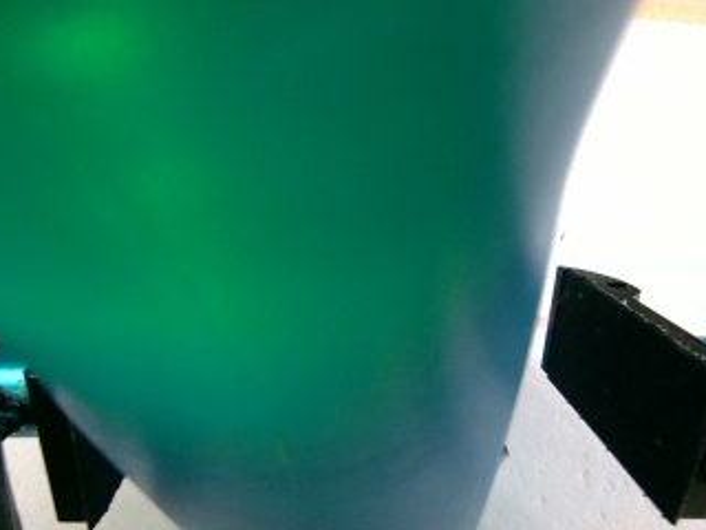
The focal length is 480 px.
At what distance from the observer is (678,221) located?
0.200 meters

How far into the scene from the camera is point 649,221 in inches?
7.90

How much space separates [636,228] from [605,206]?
1.5 cm

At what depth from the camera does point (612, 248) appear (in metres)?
0.194

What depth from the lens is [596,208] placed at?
0.208 metres

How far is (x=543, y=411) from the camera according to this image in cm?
15.2

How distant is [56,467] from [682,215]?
0.225 metres

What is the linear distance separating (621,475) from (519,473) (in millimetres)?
28

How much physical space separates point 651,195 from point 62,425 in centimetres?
22.5

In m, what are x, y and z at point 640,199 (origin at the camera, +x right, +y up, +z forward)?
(0.118, 0.027, 0.209)

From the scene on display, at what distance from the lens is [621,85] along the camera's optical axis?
0.261 metres

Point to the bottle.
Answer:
[228, 221]

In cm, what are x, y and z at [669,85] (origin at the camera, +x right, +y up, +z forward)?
(15.9, 9.1, 25.7)

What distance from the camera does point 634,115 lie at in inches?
9.62

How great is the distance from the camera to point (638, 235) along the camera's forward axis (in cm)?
19.7
